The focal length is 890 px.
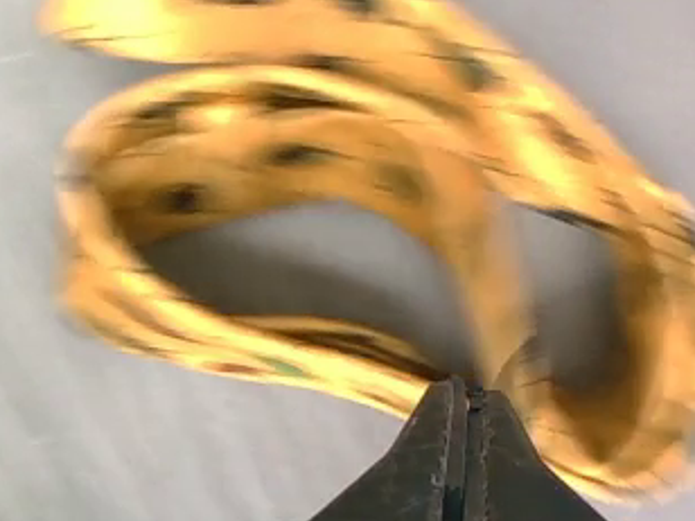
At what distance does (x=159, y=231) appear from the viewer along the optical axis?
0.260 m

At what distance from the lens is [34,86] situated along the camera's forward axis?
0.253 m

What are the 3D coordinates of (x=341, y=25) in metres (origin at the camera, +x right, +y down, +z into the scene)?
(-0.001, -0.059, 0.230)

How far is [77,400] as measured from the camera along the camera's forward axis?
10.86 inches

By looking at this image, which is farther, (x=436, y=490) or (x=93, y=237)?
(x=93, y=237)

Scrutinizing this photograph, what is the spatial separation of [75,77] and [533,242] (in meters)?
0.145

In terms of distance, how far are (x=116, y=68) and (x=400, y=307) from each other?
10.9 cm

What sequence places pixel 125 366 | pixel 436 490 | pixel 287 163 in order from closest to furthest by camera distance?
pixel 436 490 → pixel 287 163 → pixel 125 366

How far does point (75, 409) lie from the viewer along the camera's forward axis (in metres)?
0.277

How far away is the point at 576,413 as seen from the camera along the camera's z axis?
0.950ft

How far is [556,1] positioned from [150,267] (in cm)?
14.7

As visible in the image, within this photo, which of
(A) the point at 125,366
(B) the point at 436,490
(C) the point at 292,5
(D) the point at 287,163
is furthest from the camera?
(A) the point at 125,366

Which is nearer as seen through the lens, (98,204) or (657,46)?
(98,204)

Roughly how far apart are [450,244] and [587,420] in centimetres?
7.8

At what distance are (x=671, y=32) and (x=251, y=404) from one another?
0.596 ft

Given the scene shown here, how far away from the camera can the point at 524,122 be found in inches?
9.55

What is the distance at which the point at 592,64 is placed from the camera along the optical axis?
278 millimetres

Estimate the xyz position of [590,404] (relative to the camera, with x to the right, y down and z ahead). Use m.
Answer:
(0.082, 0.049, 0.291)

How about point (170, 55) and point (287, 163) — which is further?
point (287, 163)

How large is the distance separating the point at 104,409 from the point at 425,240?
0.109 meters

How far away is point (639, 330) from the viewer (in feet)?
0.924

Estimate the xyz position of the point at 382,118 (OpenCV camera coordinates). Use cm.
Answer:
(1.0, -3.7, 23.6)

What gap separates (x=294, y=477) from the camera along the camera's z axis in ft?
0.970
